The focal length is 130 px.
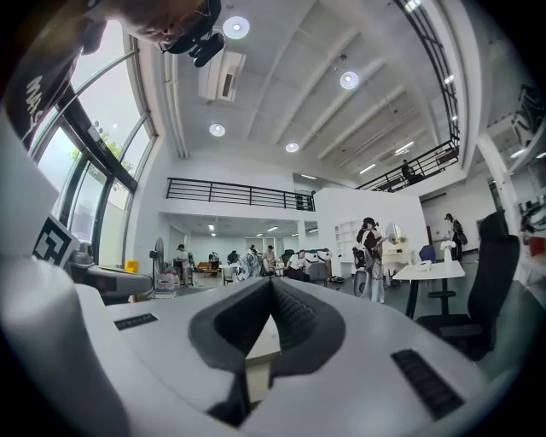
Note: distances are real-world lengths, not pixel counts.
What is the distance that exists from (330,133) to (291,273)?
576.8 cm

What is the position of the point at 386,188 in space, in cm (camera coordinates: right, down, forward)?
(431.9, -100.1, 397.4)

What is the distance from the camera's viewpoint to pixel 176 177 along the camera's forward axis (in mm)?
3874

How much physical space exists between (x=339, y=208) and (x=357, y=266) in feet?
9.489

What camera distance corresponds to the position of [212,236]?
6.874 m

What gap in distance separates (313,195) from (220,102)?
5.262m

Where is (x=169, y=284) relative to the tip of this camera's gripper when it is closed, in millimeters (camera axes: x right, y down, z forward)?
(-2972, 1956, 2667)

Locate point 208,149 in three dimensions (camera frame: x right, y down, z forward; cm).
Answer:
(-268.4, -264.1, 460.9)

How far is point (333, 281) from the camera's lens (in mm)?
3353

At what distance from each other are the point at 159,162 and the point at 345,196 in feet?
20.130

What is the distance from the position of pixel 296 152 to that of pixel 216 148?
3.865 m

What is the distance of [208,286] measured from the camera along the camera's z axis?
4019mm

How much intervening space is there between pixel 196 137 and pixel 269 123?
10.197ft

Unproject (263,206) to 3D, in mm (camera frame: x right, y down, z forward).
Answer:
(-404, -267, 4731)

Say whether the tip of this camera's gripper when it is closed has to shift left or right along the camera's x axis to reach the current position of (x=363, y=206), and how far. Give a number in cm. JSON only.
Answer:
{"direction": "right", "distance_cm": 274.1}

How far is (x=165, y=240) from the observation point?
3.742 metres

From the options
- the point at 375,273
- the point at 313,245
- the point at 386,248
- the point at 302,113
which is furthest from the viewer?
the point at 313,245

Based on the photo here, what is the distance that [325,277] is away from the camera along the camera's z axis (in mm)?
2541

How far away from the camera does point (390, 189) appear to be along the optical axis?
12.472 ft

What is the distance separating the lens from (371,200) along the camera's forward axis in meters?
3.247

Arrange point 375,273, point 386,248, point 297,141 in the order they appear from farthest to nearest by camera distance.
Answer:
point 297,141, point 386,248, point 375,273

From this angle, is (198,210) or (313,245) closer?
(198,210)

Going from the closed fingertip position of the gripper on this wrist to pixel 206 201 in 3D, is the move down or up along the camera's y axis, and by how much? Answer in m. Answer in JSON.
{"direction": "up", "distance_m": 0.485}

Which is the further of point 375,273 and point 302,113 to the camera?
point 302,113

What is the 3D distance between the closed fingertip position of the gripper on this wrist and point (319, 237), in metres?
5.331

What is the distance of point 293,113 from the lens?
395.4cm

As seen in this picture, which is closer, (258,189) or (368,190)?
(368,190)
